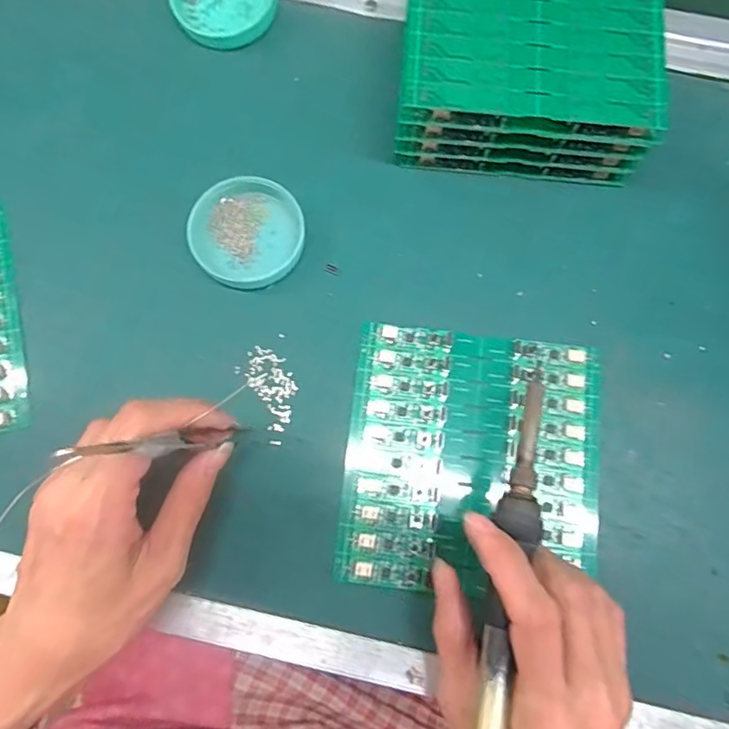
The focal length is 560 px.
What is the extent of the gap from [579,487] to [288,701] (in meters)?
0.26

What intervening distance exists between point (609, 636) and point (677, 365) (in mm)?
155

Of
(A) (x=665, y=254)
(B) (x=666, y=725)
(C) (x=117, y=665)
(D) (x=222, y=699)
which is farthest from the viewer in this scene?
(C) (x=117, y=665)

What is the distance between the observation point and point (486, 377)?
0.32 meters

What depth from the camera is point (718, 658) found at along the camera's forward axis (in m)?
0.28

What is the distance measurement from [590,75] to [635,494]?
0.729ft

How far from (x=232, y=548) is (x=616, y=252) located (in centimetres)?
27.4

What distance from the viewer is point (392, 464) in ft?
1.00

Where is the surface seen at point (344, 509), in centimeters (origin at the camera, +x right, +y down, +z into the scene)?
(-1.1, 7.7, 29.9)

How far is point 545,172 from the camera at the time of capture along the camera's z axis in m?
0.34

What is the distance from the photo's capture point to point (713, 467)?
307 mm

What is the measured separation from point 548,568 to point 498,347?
12.3 cm

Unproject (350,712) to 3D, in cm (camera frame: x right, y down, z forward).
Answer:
(-1.0, 24.1, 39.1)

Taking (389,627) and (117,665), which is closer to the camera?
(389,627)

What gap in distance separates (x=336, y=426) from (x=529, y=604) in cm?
13.5

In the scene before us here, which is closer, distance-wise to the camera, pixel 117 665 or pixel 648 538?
pixel 648 538

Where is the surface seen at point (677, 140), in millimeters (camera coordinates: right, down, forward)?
(193, -138, 347)

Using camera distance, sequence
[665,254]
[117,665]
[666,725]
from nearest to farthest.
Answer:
[666,725] < [665,254] < [117,665]

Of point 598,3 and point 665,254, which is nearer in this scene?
point 598,3

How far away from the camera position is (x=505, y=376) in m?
0.31

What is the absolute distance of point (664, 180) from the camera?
0.34 meters

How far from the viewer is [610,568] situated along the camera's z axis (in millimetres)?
293

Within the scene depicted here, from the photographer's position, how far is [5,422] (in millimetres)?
306
